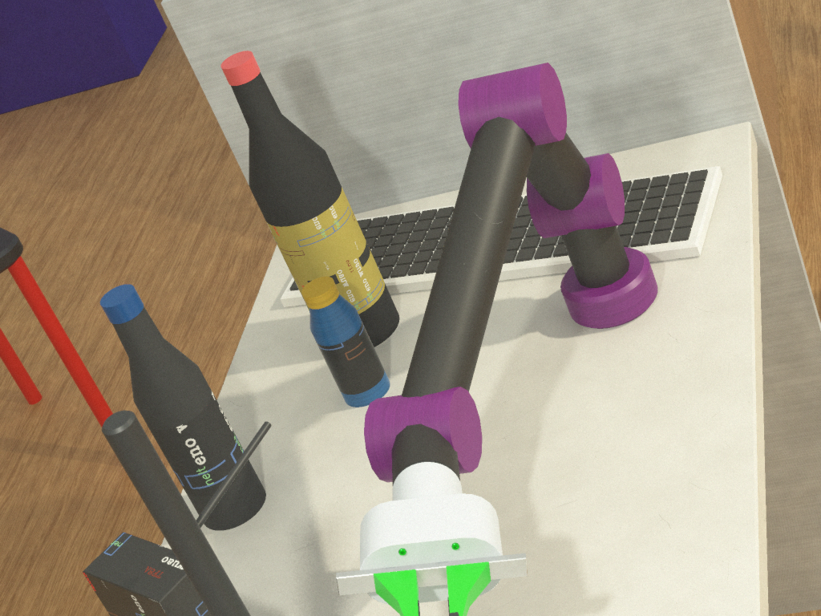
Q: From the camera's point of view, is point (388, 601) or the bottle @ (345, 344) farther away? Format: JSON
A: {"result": "bottle @ (345, 344)"}
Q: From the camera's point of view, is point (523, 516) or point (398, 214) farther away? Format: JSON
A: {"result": "point (398, 214)"}
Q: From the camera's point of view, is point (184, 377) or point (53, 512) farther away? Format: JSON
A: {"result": "point (53, 512)"}
